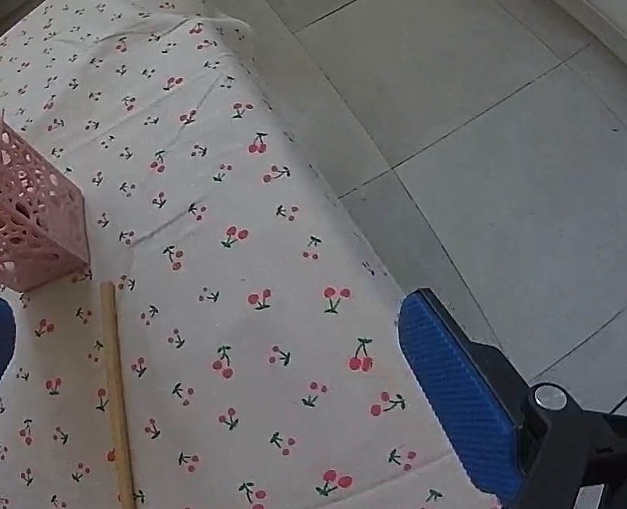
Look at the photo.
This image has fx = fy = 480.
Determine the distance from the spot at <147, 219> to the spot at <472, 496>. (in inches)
10.3 in

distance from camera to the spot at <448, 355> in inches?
3.8 in

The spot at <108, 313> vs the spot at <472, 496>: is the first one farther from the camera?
yes

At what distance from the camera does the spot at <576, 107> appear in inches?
21.4 in

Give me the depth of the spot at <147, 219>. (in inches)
12.3 in

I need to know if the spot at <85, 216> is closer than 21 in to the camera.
yes

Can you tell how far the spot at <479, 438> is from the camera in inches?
3.3 in

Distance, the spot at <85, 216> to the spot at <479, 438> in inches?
12.7 in

